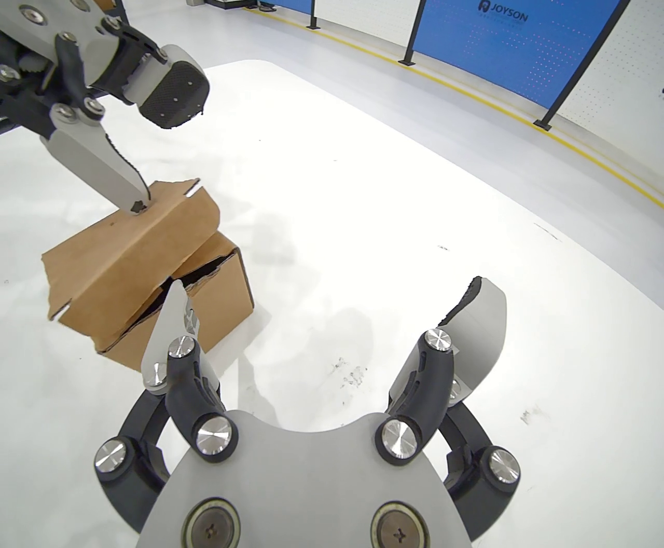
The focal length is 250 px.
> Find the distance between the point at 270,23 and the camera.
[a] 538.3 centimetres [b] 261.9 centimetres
[b] 261.9 centimetres
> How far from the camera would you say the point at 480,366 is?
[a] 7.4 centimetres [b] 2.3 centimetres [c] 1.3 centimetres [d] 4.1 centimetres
[a] 7.4 centimetres
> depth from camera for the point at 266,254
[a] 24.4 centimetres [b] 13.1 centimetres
[a] 24.4 centimetres
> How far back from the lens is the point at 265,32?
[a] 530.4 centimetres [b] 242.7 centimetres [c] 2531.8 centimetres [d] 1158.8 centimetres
[b] 242.7 centimetres
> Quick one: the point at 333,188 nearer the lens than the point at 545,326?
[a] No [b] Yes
[a] No
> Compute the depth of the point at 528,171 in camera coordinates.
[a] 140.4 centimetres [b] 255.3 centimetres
[a] 140.4 centimetres
